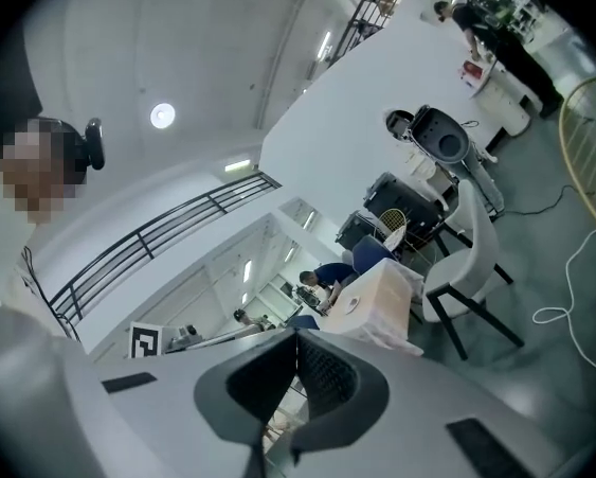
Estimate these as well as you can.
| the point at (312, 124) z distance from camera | 8.7 feet |
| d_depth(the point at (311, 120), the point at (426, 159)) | 3.1 feet |
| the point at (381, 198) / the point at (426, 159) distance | 2.7 feet |
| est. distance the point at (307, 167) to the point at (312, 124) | 2.8 feet |
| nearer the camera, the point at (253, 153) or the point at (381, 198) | the point at (381, 198) |
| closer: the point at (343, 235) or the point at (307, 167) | the point at (343, 235) |
